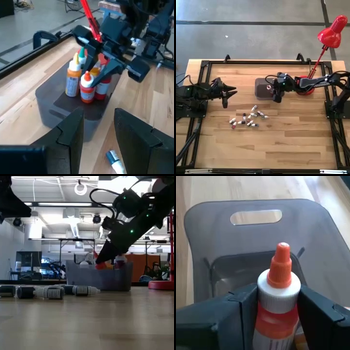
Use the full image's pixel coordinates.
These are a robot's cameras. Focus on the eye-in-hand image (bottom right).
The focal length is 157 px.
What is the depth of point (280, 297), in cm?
8.7
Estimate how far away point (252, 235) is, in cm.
23.3
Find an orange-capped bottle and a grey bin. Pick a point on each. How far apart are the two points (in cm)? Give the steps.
Orange-capped bottle: at (276, 289), depth ≈ 9.0 cm
Grey bin: at (252, 220), depth ≈ 24.9 cm
Gap in the image plane ≈ 8.7 cm
Depth gap = 24.9 - 9.0 = 15.9 cm
Distance = sqrt(gap in the image plane^2 + depth gap^2) = sqrt(8.7^2 + 15.9^2) = 18.1 cm
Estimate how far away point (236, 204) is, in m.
0.262
